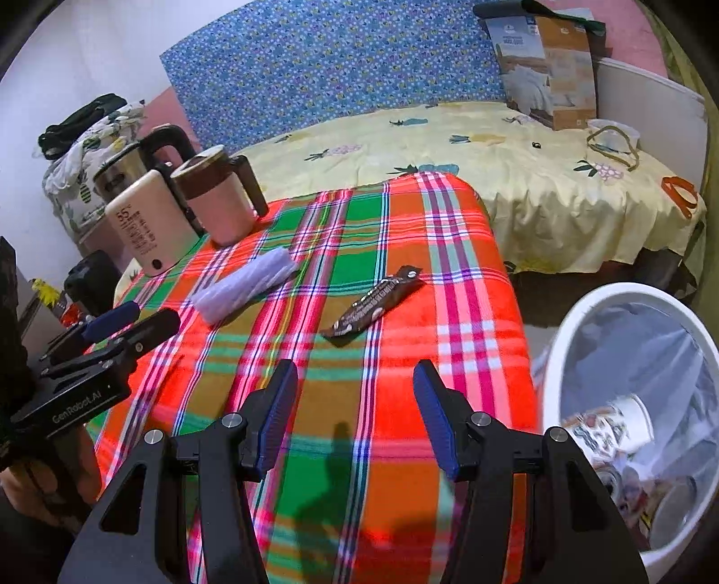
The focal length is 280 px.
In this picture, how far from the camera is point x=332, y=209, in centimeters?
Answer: about 35.5cm
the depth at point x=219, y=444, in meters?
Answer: about 0.064m
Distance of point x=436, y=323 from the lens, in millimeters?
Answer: about 196mm
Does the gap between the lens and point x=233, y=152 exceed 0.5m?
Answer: yep
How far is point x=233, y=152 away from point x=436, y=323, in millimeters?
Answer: about 1540mm
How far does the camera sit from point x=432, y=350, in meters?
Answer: about 0.182m
